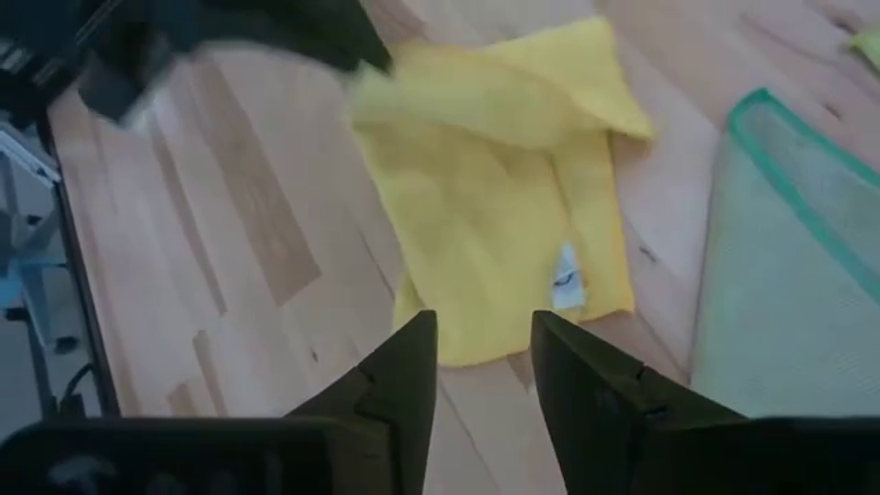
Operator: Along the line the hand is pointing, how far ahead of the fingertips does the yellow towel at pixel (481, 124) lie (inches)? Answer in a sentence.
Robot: The remaining forward travel before the fingers are even with the yellow towel at pixel (481, 124) is 5.6 inches.
